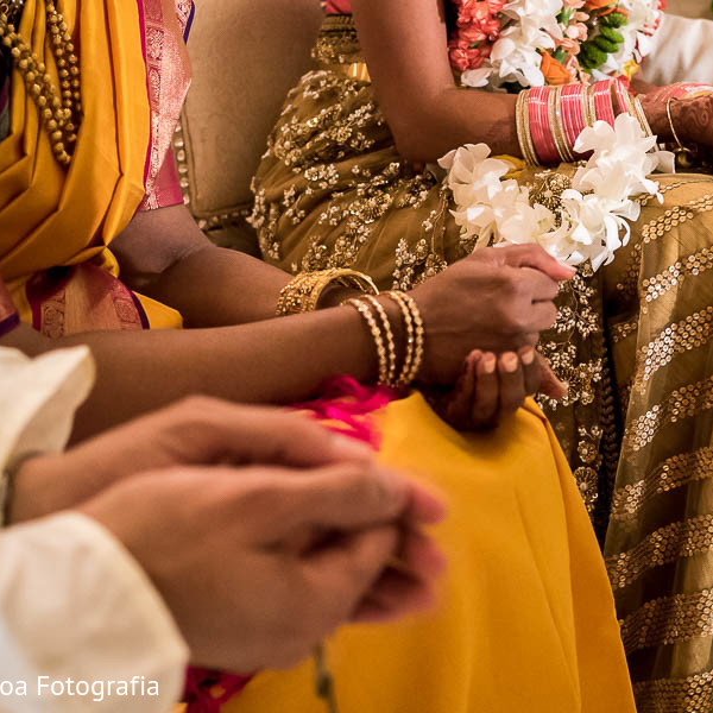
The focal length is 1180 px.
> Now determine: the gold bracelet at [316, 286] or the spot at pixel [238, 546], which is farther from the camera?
The gold bracelet at [316, 286]
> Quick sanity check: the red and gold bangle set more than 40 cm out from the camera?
Yep
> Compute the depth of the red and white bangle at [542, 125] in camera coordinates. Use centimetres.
94.3 cm
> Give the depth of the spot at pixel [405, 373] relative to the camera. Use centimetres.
75.8 cm
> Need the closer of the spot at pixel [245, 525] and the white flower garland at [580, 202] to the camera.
The spot at pixel [245, 525]
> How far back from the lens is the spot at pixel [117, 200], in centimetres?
75.2 cm
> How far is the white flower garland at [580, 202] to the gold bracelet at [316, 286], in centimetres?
20.7 cm
